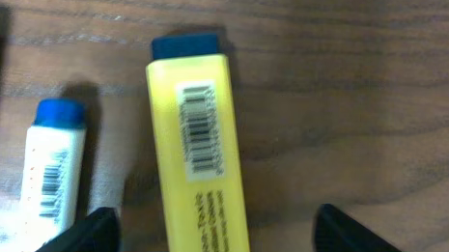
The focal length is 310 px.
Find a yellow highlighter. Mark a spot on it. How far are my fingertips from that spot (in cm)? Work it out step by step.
Where the fingertips would meet: pixel (212, 229), depth ~ 9.5 cm
Yellow highlighter: pixel (191, 100), depth ~ 9.5 cm
Ahead = object depth - fingertip depth = 9.5 - 9.5 = 0.0 cm
Right of the fingertips ~ -0.6 cm
Down from the fingertips ~ -3.9 cm
Straight-line distance = sqrt(ahead**2 + right**2 + down**2) = sqrt(0.0**2 + (-0.6)**2 + (-3.9)**2) = 3.9 cm
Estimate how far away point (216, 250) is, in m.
0.09
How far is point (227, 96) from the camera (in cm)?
9.8
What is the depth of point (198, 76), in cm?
9.6
